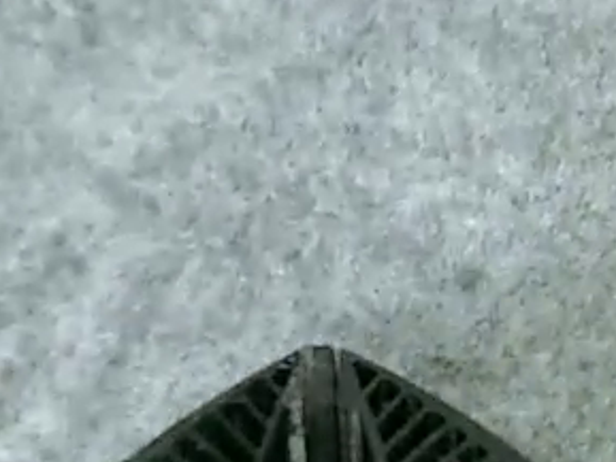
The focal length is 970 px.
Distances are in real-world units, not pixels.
**How far from point <469, 273> is point <410, 69>?**
Approximately 3.1 centimeters

**Let me know the depth of point <410, 69>.**
Approximately 14.1 centimeters

**please estimate depth for point <469, 273>**
Approximately 14.1 centimeters

**Distance between point <156, 307> and point <527, 303> please**
Approximately 5.4 centimeters

**distance camera point <527, 303>**
Approximately 14.2 centimeters

**Range to point <156, 307>?**
Approximately 13.8 centimeters

**Is point <122, 303> nearer than 9 centimeters to the camera or not? Return a boolean.**
False

